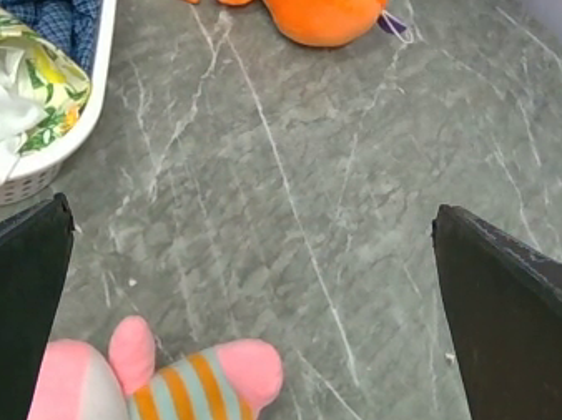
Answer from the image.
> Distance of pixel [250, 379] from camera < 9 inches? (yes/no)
No.
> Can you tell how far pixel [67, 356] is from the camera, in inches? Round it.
14 inches, roughly.
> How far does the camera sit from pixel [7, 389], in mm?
The camera is 120 millimetres from pixel [7, 389].
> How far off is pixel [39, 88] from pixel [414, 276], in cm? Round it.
Close to 32 centimetres.
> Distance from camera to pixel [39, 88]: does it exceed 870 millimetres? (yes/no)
No.
